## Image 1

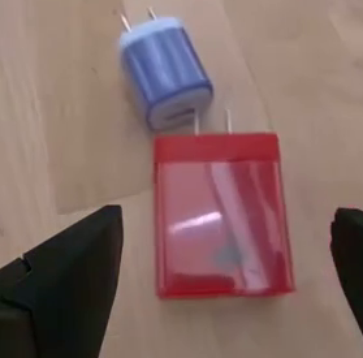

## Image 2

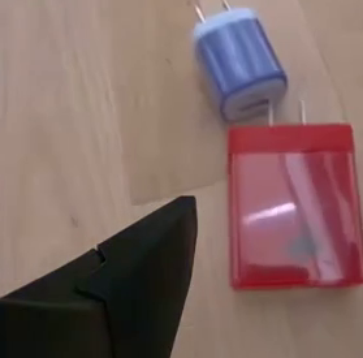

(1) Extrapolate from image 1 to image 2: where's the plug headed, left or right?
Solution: right
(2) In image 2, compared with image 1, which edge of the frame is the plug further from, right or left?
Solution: left
